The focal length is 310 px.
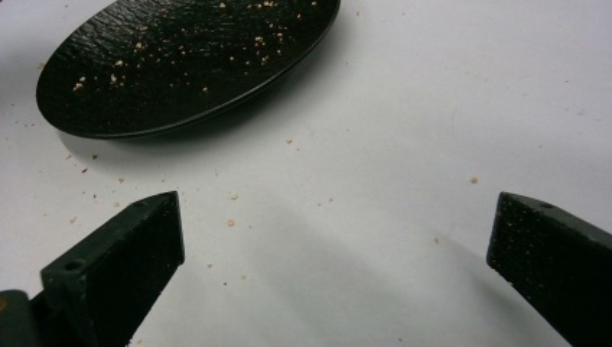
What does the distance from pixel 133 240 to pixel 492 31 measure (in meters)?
0.206

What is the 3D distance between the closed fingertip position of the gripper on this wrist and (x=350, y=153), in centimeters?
4.0

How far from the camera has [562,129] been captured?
5.17 inches

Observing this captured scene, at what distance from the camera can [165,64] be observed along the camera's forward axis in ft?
0.700

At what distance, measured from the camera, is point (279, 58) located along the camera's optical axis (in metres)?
0.176

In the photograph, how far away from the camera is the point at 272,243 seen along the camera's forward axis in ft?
0.420

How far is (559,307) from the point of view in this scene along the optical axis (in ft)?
0.213

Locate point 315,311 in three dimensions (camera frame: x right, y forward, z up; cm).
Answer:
(0.4, 10.9, -4.8)

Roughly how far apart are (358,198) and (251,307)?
6.0 cm

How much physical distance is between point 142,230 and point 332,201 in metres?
0.080

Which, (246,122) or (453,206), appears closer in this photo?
(453,206)

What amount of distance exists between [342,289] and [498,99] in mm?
116

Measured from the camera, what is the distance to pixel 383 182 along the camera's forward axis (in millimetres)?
134

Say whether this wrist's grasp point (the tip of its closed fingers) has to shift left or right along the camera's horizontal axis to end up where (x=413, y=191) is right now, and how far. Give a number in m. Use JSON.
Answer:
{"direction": "right", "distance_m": 0.036}

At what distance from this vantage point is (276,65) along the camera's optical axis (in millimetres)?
168

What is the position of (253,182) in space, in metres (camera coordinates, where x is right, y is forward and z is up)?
(-0.025, 0.149, -0.005)

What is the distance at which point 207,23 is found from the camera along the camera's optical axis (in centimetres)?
23.6

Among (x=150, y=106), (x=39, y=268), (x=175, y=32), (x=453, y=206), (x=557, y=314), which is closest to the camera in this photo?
(x=557, y=314)

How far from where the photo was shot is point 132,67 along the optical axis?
8.60 inches

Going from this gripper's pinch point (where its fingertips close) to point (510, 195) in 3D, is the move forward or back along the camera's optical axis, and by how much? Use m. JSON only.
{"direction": "back", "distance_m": 0.036}

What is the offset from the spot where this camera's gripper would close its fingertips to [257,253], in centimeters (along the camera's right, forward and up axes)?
(-2.8, 1.4, -2.6)

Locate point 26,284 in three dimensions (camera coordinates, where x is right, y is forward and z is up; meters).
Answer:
(-0.122, 0.136, -0.049)

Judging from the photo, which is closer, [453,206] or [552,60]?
[453,206]

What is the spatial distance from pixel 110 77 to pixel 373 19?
0.601ft

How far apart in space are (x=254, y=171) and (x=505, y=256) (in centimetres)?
10.8

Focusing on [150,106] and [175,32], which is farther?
[175,32]

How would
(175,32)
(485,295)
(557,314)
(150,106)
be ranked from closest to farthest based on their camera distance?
(557,314)
(485,295)
(150,106)
(175,32)
